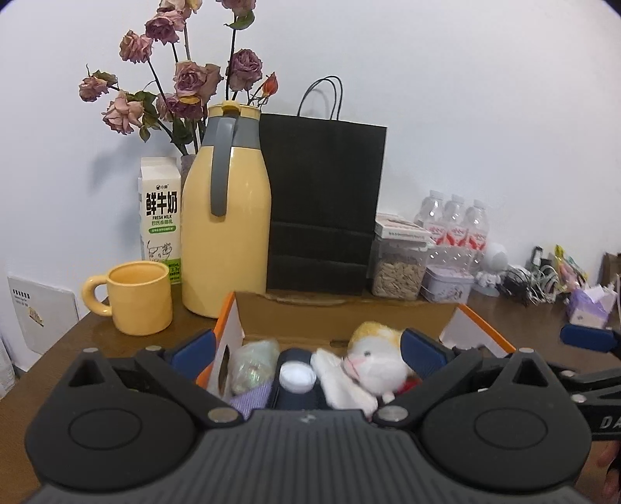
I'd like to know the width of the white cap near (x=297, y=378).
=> About 3.0cm across.
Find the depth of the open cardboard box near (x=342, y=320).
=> That's 37.7cm.
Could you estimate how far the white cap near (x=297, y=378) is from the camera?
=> 21.7cm, roughly.
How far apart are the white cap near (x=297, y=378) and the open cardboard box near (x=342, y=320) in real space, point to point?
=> The distance is about 16.9cm.
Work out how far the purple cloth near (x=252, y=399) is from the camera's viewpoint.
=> Roughly 21.6cm.
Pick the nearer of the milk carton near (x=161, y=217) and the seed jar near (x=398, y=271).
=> Closer: the milk carton
